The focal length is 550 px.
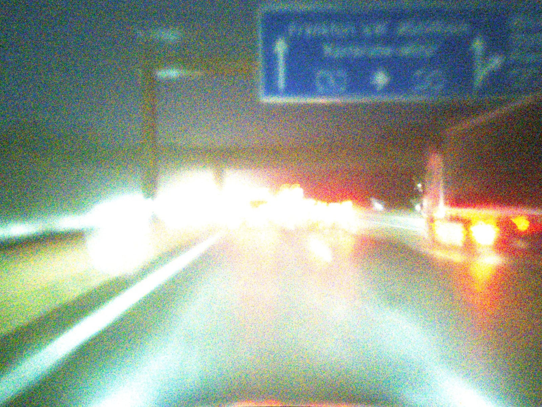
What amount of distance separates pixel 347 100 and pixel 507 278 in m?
10.9

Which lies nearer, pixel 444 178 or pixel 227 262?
pixel 227 262

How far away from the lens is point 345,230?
82.2 feet

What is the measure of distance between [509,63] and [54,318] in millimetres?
18986

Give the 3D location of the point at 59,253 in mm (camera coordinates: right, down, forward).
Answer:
(-3269, 732, 8509)

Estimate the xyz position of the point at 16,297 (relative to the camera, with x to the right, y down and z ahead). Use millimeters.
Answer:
(-3210, 1129, 6940)

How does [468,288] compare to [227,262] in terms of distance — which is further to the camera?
[227,262]

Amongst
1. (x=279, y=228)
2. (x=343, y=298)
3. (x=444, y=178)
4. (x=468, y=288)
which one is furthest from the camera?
(x=279, y=228)

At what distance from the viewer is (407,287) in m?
9.86

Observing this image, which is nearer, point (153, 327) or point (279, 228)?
point (153, 327)

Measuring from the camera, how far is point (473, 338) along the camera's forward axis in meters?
6.26

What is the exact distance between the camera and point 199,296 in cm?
868

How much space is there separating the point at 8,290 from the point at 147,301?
2.19 meters

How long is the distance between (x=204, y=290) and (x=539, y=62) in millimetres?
17049

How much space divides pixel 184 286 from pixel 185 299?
1253 mm

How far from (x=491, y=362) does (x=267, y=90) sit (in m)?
16.4

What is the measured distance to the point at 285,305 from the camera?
8.02 metres

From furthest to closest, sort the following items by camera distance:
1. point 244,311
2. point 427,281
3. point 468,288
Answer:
point 427,281 > point 468,288 > point 244,311

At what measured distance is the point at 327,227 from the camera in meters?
25.1

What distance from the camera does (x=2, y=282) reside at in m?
6.65

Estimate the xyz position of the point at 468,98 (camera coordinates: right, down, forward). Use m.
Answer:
(7.47, -3.78, 20.58)

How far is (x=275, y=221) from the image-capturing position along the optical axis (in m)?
27.8

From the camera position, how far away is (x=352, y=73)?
20508mm
